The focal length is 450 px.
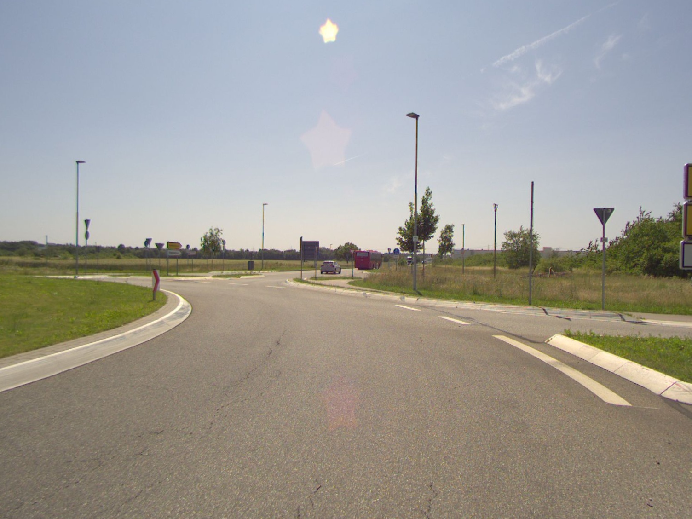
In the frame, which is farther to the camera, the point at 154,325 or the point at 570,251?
the point at 570,251

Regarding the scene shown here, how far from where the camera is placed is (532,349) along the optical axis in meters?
7.26

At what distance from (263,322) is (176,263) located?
6162 centimetres

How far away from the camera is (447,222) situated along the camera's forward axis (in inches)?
2317

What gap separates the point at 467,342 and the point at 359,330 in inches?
84.1

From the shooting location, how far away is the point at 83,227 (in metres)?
31.8

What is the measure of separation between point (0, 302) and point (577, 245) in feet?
209

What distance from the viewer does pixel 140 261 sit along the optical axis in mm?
60844

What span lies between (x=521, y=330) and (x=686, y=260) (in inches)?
134

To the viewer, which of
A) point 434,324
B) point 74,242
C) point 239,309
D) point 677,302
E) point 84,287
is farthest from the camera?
point 74,242

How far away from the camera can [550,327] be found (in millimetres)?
10001

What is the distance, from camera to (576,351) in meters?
7.13

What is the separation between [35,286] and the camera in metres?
11.0

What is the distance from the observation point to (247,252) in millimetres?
39430

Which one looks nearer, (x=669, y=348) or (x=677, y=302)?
(x=669, y=348)

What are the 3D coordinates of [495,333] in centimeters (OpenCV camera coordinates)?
(294, 140, 887)

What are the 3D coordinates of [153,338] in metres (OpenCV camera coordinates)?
(-3.15, 1.24, 7.43)

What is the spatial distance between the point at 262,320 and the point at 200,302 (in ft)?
11.2

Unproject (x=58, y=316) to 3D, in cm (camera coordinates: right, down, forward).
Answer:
(-488, 94, 775)

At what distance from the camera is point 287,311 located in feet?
37.3

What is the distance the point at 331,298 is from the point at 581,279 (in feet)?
55.4

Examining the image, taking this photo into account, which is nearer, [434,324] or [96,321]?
[96,321]

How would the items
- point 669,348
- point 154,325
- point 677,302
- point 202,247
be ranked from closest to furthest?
point 669,348
point 154,325
point 677,302
point 202,247
